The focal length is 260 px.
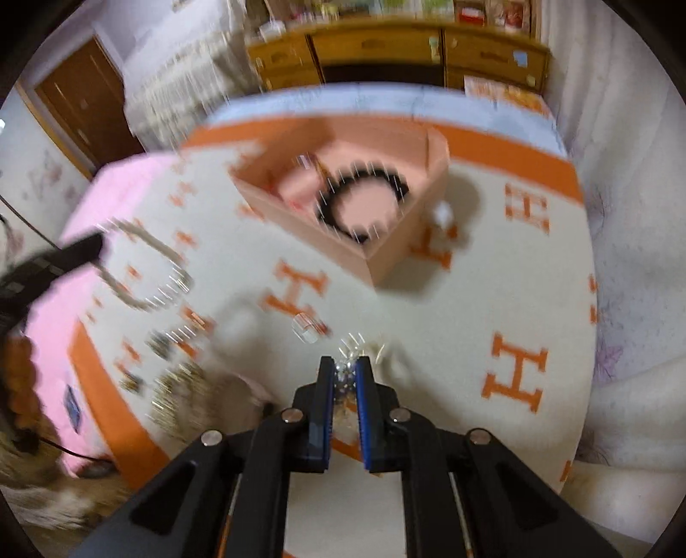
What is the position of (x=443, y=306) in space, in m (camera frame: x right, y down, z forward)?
(0.068, 0.008, 0.171)

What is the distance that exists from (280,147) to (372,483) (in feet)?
1.009

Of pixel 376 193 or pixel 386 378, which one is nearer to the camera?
pixel 386 378

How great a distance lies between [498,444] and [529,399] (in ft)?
0.346

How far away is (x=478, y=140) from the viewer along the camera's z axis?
0.761 ft

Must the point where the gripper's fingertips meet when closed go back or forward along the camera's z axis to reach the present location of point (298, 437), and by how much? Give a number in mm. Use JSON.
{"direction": "back", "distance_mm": 56}

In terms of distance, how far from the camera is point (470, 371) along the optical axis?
0.491 feet

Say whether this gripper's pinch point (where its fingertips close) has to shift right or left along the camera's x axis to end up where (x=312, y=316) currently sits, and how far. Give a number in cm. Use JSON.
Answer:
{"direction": "left", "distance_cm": 2.4}

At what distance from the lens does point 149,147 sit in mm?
1523

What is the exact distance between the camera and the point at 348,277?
195mm

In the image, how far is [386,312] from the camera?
17.8 centimetres

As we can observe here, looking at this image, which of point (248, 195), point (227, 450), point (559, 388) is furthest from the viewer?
point (248, 195)

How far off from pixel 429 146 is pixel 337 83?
1.020 meters

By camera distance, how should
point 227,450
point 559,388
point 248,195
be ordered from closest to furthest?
point 227,450
point 559,388
point 248,195

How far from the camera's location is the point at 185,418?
176mm

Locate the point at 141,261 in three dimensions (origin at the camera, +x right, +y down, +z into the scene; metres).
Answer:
(-0.276, -0.046, 0.276)

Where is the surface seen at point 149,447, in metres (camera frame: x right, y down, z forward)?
(-0.189, 0.148, 0.170)

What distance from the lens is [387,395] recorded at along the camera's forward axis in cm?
9.4

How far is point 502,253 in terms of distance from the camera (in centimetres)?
17.5

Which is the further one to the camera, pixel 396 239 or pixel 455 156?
pixel 455 156

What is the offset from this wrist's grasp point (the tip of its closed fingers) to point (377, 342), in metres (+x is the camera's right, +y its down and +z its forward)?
(0.021, -0.005, 0.042)

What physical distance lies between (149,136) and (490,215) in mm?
2417

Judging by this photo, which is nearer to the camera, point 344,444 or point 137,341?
point 344,444

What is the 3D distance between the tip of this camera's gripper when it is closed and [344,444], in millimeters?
62

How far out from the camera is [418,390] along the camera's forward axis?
0.502 feet

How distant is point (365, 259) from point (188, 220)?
0.254m

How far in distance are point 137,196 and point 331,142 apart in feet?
2.647
